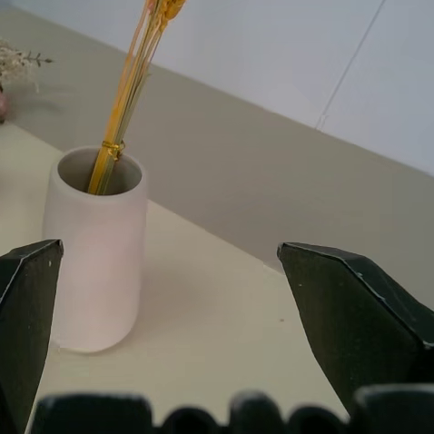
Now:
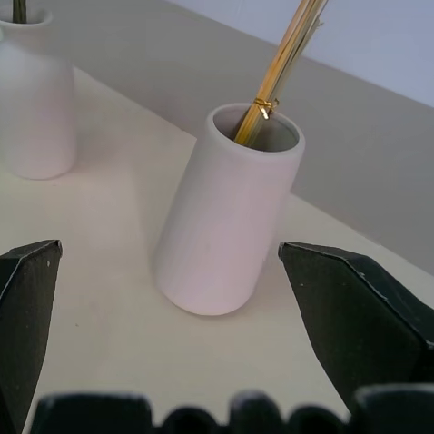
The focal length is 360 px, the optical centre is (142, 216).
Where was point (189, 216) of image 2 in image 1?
hidden
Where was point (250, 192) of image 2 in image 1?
[100, 233]
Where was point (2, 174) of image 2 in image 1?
out of view
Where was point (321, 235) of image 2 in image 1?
[211, 254]
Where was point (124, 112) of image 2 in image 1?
[22, 145]
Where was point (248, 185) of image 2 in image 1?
[96, 226]
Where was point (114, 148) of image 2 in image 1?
[9, 183]
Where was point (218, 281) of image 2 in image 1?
[92, 316]
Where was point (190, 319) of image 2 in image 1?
[75, 355]
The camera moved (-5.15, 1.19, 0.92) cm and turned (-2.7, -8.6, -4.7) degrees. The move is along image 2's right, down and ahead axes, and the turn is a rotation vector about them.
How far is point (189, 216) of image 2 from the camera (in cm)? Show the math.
In image 1: hidden, so can't triangulate
Estimated depth: about 22.4 cm
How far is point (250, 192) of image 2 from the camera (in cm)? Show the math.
In image 1: (100, 233)
Lens distortion: small
With the camera's turn undone = (100, 233) rotated by (2.7, 8.6, 4.7) degrees = (154, 215)
Shift in x = 154 - 250 = -96 px
Pixels from centre = 154 - 142 = 12 px
Depth = (focal length * move right - pixels from centre * move ahead) / shift = (360 * (-5.15) - 12 * 0.92) / (-96) = (-1854 - 11.04) / (-96) = -1865.04 / (-96) = 19.4 cm
